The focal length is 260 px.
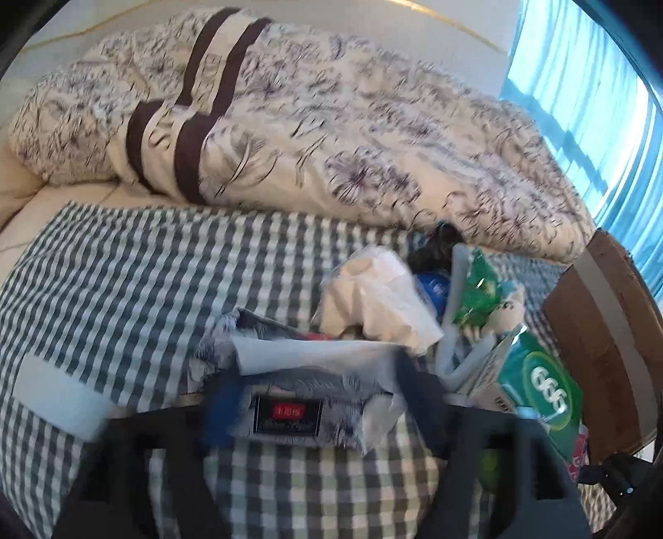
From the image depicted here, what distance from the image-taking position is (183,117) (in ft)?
0.772

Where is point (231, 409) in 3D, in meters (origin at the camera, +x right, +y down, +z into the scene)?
(-0.032, 0.044, 0.078)

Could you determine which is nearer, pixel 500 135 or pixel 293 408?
pixel 293 408

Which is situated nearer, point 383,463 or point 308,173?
point 383,463

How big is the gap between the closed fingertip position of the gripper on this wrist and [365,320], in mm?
53

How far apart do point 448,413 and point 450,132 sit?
0.523 metres

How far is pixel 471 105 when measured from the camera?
1.340 feet

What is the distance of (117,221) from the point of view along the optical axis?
23.6cm

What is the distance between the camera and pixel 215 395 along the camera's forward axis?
7.3 centimetres

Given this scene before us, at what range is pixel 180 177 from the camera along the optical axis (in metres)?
0.250

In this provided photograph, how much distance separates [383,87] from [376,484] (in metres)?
0.626

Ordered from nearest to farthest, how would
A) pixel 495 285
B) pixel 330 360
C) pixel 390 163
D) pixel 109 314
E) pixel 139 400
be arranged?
pixel 330 360 → pixel 139 400 → pixel 109 314 → pixel 495 285 → pixel 390 163

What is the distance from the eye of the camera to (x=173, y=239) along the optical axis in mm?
238

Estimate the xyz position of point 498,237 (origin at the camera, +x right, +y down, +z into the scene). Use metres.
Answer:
(0.272, -0.072, 0.319)

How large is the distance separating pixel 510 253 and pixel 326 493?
420 mm

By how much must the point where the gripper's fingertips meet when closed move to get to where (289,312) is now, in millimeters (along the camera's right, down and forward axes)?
(-27, -12, 81)

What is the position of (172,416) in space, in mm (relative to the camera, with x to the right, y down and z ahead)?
(-47, 41, 63)

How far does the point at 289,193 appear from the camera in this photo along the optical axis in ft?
0.862

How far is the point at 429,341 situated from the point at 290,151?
0.240 meters

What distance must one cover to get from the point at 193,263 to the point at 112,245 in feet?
0.370

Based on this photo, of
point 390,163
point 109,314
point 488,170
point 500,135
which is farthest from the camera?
point 500,135

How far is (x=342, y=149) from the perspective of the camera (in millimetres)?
283

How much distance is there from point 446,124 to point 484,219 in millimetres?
257

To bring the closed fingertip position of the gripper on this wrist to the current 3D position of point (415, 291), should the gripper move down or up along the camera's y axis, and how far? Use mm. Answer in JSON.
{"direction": "up", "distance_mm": 28}

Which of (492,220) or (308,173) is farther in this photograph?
(492,220)

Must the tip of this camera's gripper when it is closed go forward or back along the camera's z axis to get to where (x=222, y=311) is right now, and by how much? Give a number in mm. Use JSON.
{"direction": "forward", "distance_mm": 70}

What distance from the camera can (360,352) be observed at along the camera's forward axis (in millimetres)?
107
